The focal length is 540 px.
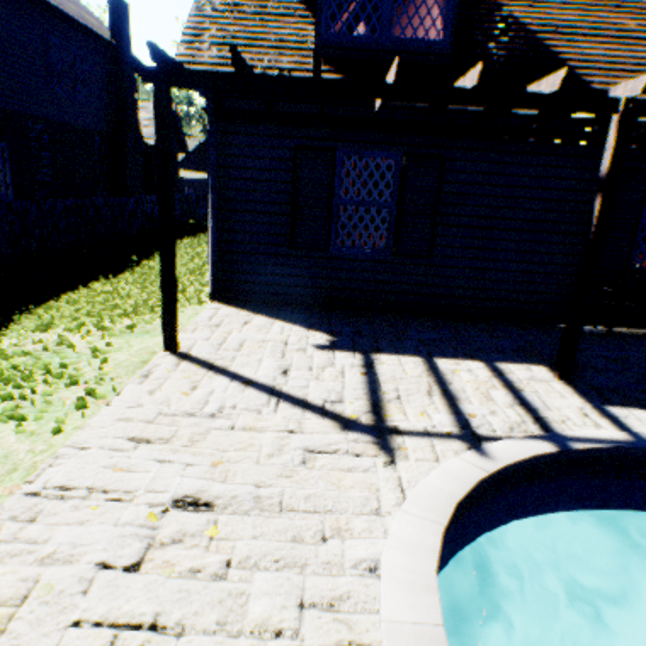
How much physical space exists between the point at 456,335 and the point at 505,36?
5.04 metres

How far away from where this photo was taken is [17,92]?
17.7m

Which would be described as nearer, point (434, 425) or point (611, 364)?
point (434, 425)

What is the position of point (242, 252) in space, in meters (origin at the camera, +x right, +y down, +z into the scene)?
(-1.39, -1.13, 9.53)

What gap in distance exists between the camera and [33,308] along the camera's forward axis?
7876 millimetres

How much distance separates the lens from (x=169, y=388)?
5.46 metres

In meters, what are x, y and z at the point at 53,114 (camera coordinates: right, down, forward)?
(-9.37, -7.04, 19.90)

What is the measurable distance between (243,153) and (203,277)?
3.23 m

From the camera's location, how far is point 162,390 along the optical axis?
5398 millimetres

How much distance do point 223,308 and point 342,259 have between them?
7.18 feet

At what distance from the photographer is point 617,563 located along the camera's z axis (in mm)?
5139

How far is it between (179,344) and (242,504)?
3.59 m

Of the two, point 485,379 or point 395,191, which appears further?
point 395,191

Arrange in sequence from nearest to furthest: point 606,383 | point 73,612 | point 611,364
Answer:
1. point 73,612
2. point 606,383
3. point 611,364

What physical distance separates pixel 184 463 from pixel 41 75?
19.5 metres

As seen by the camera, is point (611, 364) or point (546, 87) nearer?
point (546, 87)

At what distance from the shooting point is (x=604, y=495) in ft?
16.2

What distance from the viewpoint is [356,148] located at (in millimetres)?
9131

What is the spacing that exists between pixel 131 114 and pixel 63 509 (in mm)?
25733

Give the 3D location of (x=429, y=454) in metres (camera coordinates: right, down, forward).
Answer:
(0.88, 1.11, 4.40)

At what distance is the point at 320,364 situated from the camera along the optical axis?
6555 millimetres

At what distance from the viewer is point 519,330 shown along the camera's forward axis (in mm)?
9030

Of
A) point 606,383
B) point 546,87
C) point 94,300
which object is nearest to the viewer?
point 546,87
